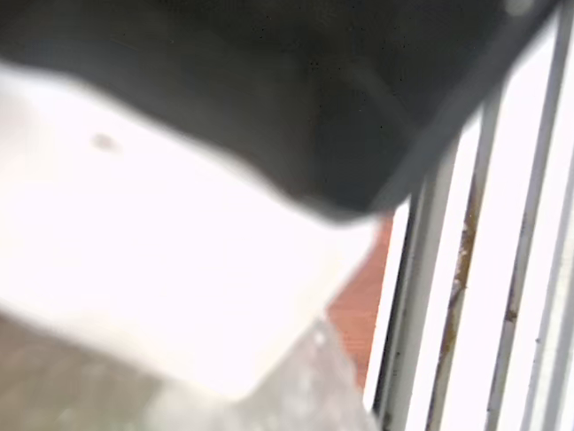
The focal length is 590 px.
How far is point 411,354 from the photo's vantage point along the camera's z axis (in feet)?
0.842

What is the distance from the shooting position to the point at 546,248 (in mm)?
275

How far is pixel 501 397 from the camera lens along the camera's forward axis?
273 millimetres

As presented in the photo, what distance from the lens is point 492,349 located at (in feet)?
0.885

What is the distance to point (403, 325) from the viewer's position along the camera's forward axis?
0.837 ft

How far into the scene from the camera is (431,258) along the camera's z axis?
0.261 meters

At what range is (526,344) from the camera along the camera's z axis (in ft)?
0.901
